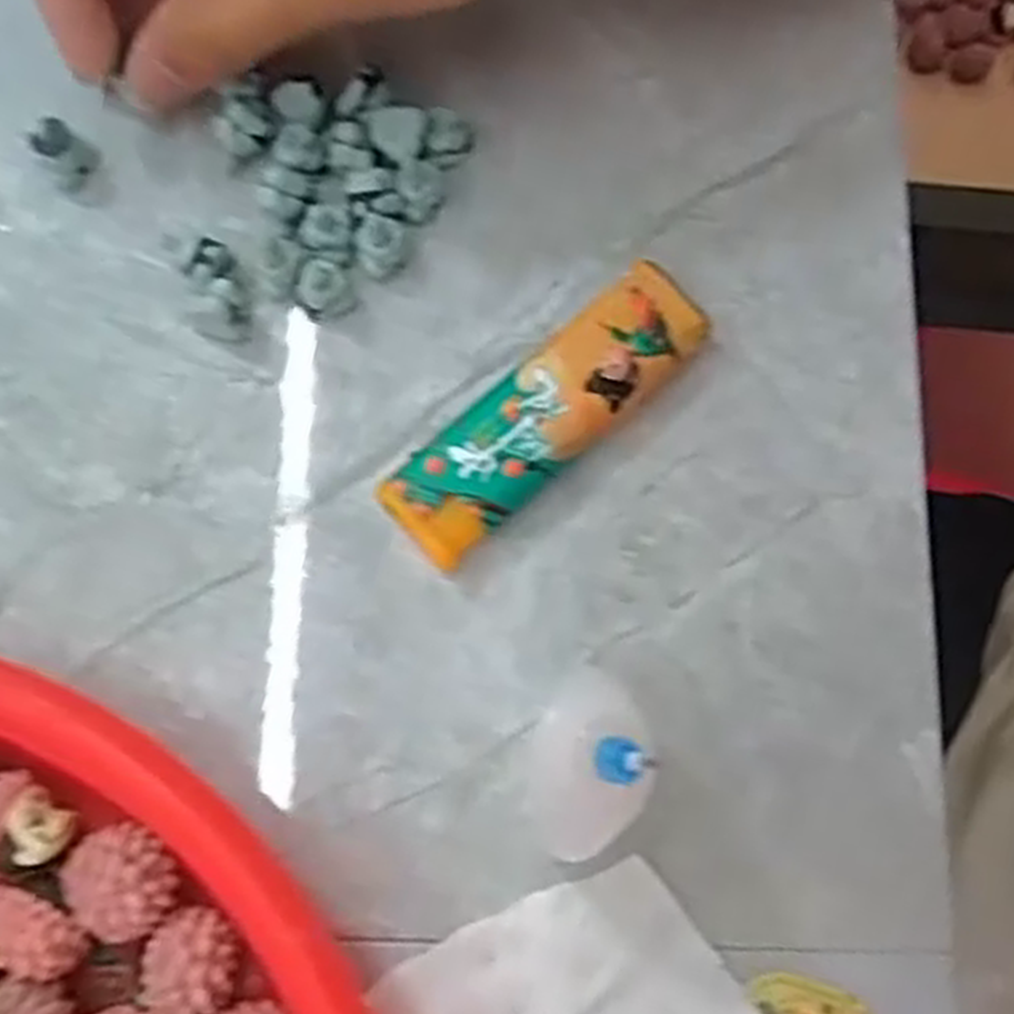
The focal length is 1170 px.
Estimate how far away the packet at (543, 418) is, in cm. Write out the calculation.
Endpoints: (404, 534), (684, 291)
Real size ~ 7.9 cm
Size in pixels = sqrt((684 - 404)**2 + (534 - 291)**2) = 371 px
Distance from the camera = focal length * real size / size in pixels = 1170 * 7.9 / 371 = 24.9 cm
